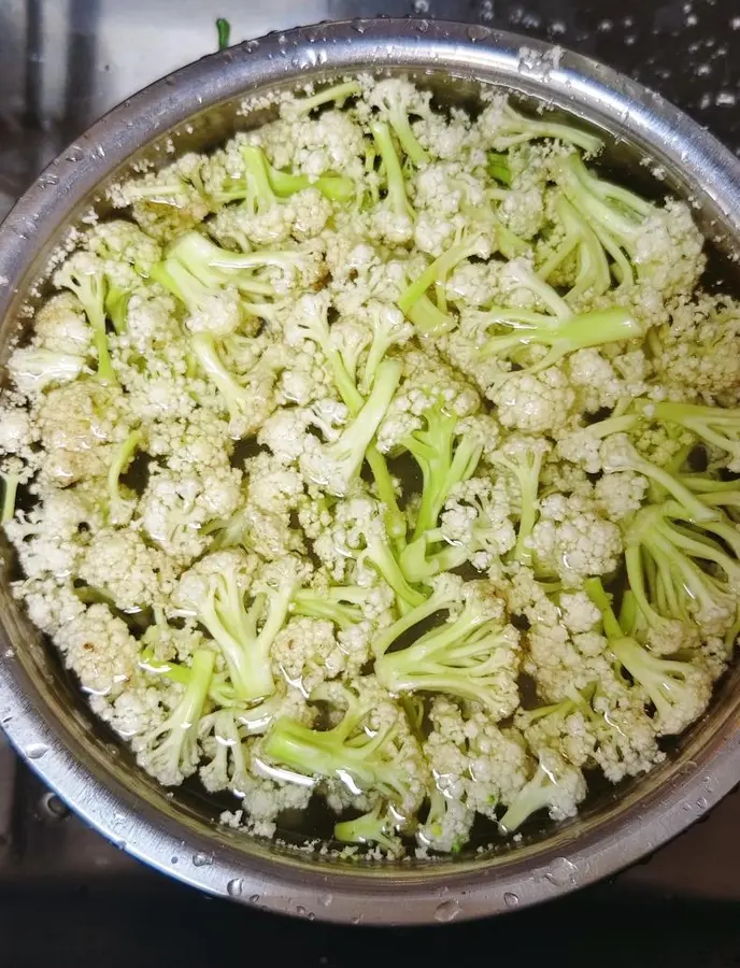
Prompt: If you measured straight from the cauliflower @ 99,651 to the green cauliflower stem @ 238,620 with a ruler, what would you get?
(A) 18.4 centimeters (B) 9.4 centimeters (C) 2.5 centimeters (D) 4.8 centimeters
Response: D

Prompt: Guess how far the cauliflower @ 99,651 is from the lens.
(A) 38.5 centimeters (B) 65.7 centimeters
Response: A

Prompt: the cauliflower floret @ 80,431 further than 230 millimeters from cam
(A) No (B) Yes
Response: B

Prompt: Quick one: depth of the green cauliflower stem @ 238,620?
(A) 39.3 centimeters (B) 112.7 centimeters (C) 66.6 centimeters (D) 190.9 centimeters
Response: A

